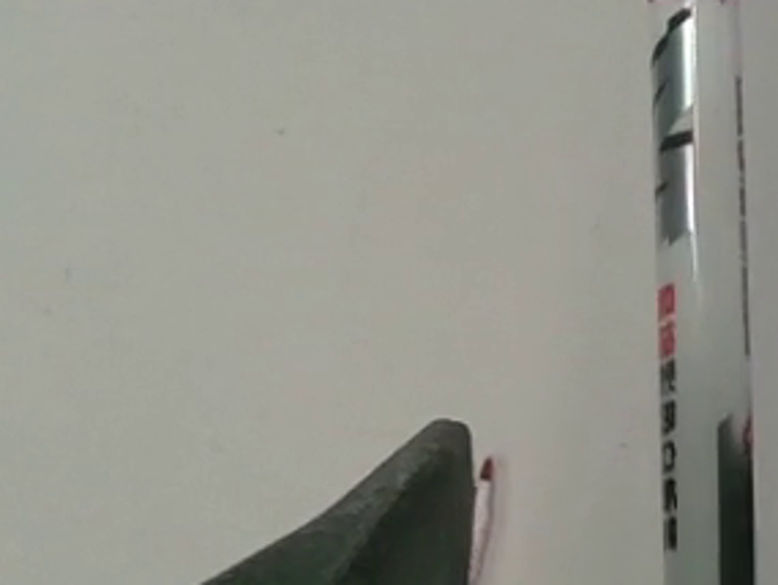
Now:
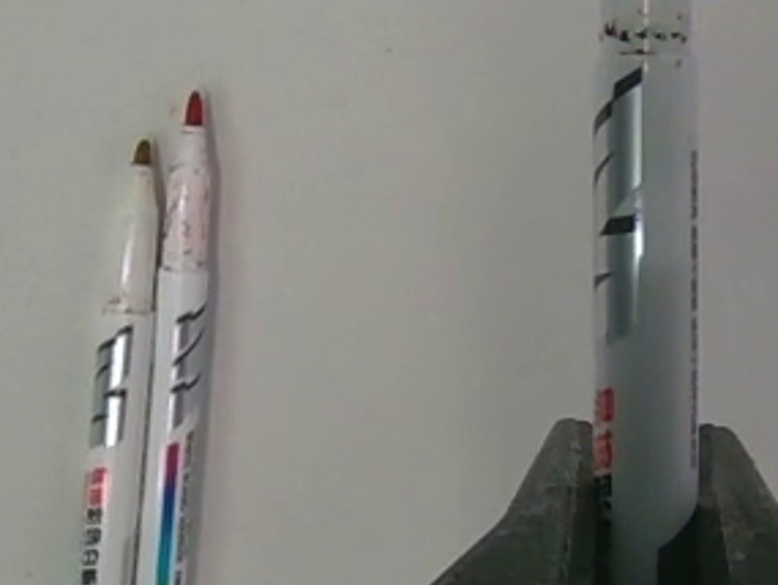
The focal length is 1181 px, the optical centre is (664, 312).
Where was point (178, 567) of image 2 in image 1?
out of view
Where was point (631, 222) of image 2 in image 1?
moved
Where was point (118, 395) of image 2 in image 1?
out of view
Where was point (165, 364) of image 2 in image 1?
out of view
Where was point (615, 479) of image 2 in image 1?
on the gripper
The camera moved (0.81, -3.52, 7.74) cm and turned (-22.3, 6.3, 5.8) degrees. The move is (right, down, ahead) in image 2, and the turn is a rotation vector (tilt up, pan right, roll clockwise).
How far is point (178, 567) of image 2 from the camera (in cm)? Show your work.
Same point in image 1: out of view, so can't triangulate
Depth by eye ≈ 25.2 cm
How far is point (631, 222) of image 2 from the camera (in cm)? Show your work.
Same point in image 1: it moved, so can't triangulate
Depth by eye ≈ 10.9 cm
